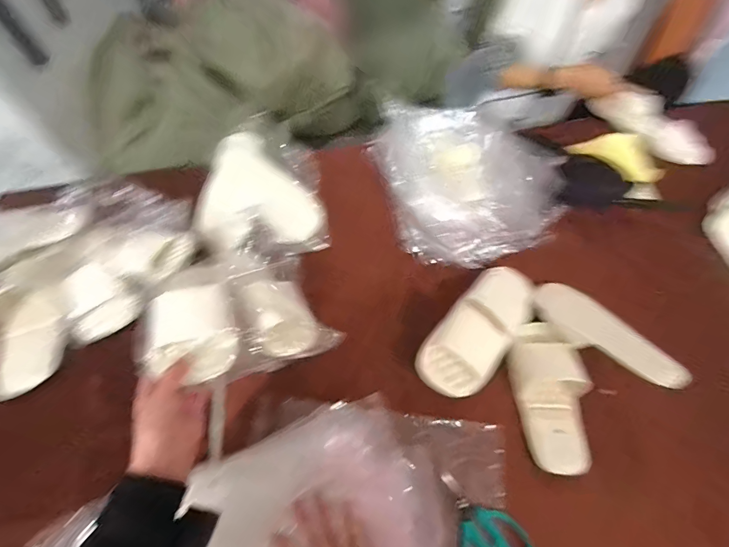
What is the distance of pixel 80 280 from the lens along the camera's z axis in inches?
24.58

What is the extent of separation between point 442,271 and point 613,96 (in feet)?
2.413

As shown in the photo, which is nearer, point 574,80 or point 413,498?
point 413,498

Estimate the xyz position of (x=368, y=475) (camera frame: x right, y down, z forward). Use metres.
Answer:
(0.007, 0.289, 0.508)

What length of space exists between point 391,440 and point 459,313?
0.230 metres

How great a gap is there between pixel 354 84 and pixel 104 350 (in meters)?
1.669

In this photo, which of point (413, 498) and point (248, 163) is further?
point (248, 163)

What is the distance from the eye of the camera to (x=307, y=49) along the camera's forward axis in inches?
59.60

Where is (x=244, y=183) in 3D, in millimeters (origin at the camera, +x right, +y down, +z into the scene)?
(-238, -181, 706)

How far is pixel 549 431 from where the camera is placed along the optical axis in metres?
0.532

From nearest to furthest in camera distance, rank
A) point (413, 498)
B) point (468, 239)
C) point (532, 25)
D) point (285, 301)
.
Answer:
1. point (413, 498)
2. point (285, 301)
3. point (468, 239)
4. point (532, 25)

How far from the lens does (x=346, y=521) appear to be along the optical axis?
0.481 m

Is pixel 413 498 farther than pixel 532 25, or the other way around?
pixel 532 25

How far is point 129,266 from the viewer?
62.9 centimetres

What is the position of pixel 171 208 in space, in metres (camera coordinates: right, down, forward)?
(-0.371, -0.127, 0.682)

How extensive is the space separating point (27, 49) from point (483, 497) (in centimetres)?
163.1

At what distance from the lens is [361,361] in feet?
2.027

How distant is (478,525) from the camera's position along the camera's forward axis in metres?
0.490

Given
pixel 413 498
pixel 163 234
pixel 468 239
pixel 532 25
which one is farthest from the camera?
pixel 532 25

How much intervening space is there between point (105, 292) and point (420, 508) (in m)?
0.617

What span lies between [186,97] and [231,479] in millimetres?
1425

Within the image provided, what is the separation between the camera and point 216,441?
1.695 feet

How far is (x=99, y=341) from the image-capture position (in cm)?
60.6
